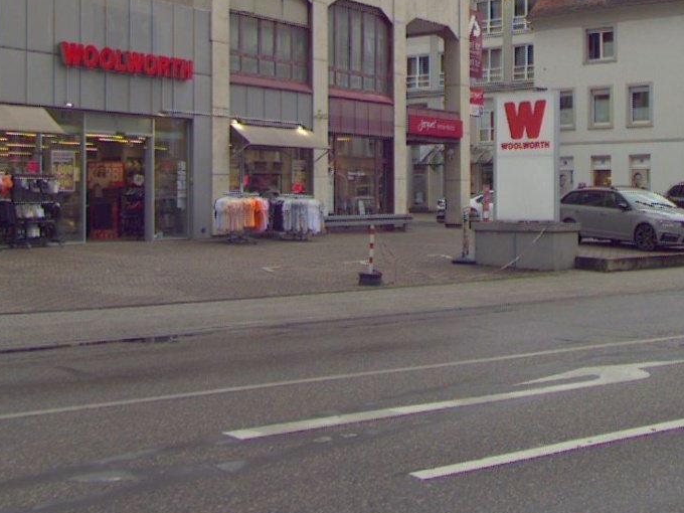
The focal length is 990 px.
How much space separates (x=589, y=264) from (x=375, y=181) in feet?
43.6

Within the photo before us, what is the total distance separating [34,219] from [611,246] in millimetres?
12656

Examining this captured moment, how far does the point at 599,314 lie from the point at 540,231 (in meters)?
8.11

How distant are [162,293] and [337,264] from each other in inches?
193

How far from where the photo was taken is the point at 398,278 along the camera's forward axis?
17123 millimetres

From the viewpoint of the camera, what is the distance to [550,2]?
53.6 metres

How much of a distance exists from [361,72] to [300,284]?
16741 millimetres

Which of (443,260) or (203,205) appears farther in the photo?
(203,205)

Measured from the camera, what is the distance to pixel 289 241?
23.0 meters

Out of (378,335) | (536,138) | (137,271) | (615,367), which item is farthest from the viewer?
(536,138)

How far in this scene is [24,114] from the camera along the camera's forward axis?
20.3 meters

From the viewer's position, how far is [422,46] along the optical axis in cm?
6085

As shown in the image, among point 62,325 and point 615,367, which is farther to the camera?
point 62,325

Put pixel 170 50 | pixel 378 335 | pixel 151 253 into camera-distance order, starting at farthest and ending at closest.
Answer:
pixel 170 50, pixel 151 253, pixel 378 335

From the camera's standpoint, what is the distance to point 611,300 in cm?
1389

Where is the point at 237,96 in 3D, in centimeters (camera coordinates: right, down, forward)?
(-279, -415, 2635)

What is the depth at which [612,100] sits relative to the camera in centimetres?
5255

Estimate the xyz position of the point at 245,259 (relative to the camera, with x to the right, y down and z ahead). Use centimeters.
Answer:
(-188, 4, 1927)

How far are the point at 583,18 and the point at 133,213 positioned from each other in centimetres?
3591

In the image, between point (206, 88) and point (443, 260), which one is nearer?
point (443, 260)

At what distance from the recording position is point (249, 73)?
87.5 feet

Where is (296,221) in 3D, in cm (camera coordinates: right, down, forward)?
(-120, -88, 2567)

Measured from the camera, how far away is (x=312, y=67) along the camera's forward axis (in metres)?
28.7
